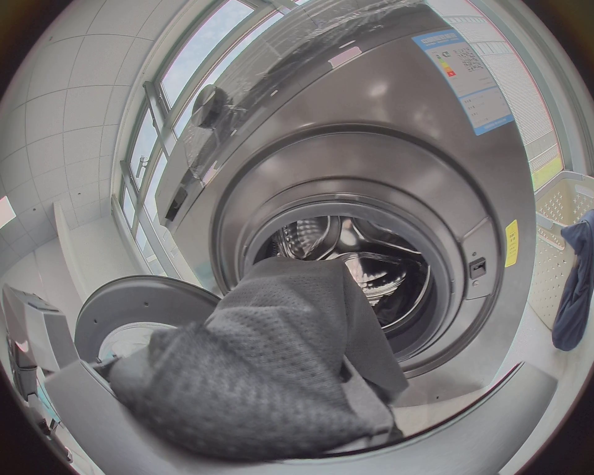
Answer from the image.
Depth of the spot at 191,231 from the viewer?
Somewhere near 269 millimetres.
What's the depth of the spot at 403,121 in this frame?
It's roughly 99 millimetres from the lens.
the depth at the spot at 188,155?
Maybe 196 millimetres.
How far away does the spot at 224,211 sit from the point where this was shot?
226 millimetres, roughly.
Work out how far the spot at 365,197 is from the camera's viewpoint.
Looks like 143 millimetres.
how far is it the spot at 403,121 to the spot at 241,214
I'd say 215 millimetres.
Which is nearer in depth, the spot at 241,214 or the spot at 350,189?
The spot at 350,189.
